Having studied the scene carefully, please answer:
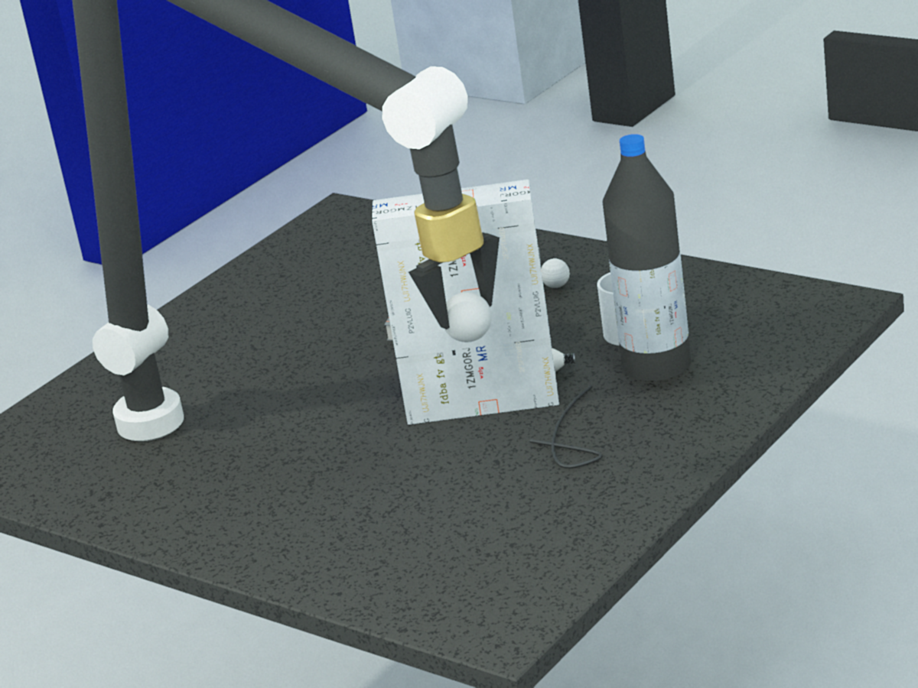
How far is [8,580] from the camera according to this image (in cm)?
374.1

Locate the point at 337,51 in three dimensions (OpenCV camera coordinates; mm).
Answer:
(-131, -316, 2382)

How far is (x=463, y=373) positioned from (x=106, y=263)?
0.458 meters

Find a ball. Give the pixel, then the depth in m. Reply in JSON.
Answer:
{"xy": [555, 273], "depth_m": 2.998}

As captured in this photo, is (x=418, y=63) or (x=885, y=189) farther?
(x=418, y=63)

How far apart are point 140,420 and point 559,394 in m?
0.531

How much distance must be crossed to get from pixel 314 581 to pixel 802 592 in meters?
1.161

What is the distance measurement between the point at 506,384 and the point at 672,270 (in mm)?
248

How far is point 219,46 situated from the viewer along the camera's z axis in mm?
4912

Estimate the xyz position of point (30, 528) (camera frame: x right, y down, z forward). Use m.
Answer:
(-0.518, 0.223, 2.667)

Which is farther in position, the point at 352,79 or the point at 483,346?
the point at 483,346

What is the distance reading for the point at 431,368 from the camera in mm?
2712

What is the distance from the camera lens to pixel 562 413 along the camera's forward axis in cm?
271.2

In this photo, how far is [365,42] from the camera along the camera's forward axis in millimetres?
5824

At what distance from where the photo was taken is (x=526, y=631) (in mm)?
2330

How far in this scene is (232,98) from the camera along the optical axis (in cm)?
497.5

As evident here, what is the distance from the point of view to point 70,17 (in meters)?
4.532

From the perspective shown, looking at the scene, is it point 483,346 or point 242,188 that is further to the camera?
point 242,188
